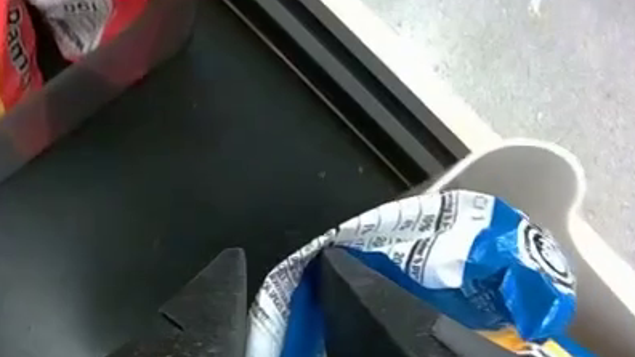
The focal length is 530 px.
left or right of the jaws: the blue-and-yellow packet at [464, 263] Easy: right.
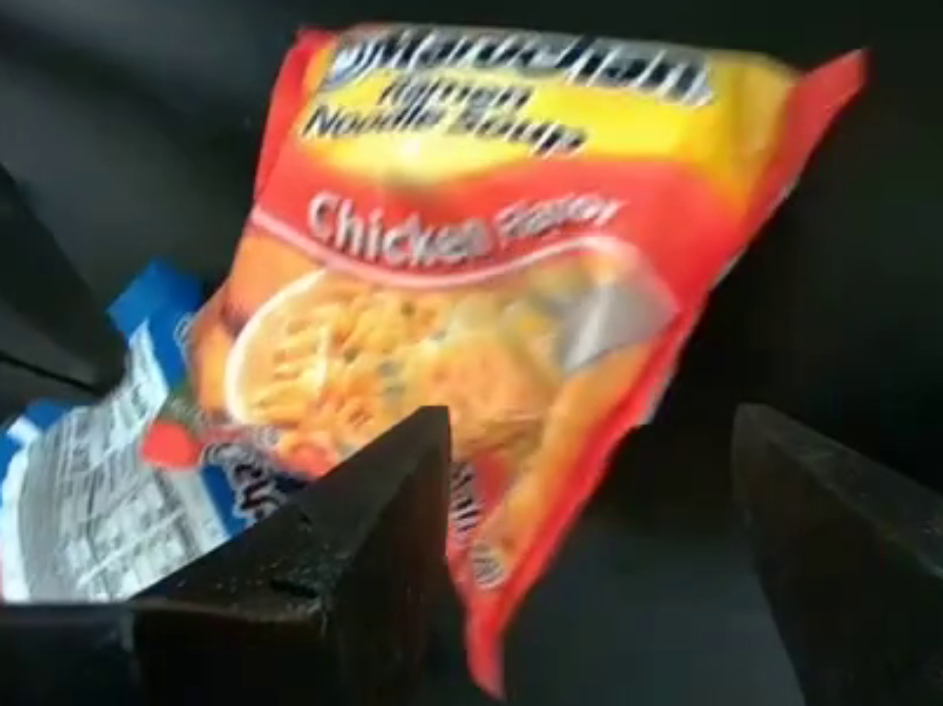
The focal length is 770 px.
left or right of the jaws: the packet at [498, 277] Easy: left.
